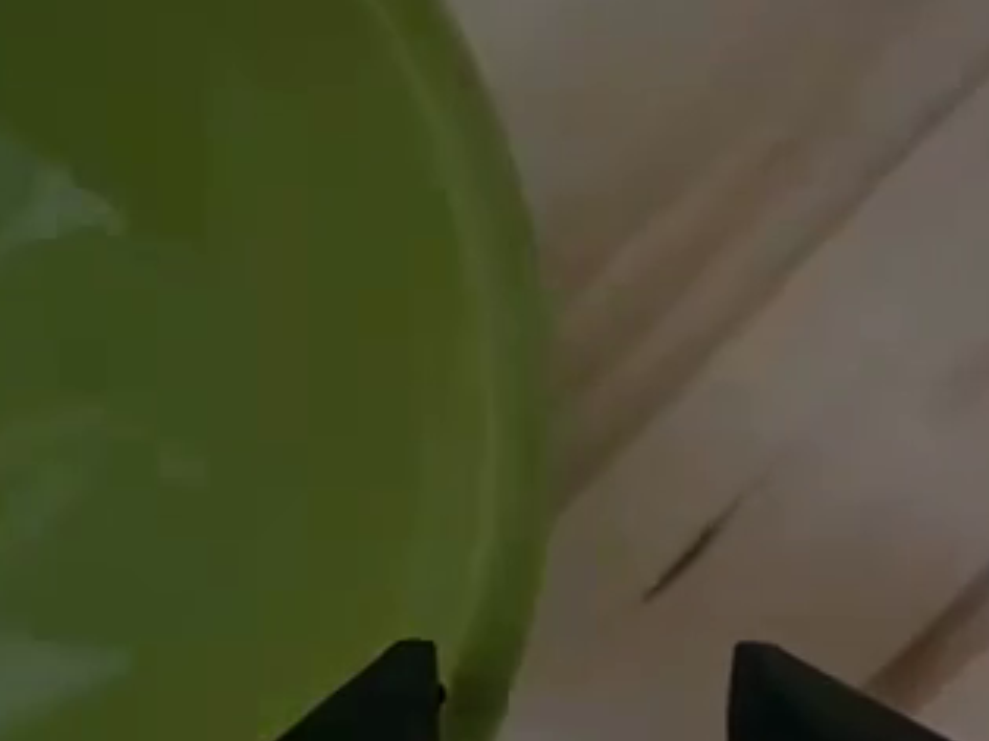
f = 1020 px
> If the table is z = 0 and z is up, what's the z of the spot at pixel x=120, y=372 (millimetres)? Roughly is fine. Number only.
30
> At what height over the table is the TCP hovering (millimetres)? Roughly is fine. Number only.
82
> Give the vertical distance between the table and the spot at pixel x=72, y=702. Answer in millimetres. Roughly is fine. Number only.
37
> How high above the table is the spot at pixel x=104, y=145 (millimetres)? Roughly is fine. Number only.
40
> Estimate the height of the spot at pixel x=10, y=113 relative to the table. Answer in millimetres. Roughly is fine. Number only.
43
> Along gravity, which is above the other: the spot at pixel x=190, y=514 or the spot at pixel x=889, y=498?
spot at pixel x=190, y=514
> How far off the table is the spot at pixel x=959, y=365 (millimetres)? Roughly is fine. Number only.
0
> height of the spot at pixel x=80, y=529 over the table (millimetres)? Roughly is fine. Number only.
32
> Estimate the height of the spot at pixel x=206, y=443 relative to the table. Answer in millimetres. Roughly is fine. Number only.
30
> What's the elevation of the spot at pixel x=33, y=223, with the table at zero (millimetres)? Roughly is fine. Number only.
35
